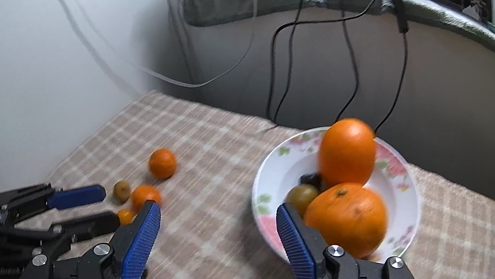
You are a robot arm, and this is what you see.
Of the flowered white plate and the smaller orange at [162, 160], the shallower in depth is the flowered white plate.
The estimated width of the smaller orange at [162, 160] is 3.8 cm.
The smaller orange at [162, 160] and the flowered white plate at [292, 159] are 15.8 cm apart.
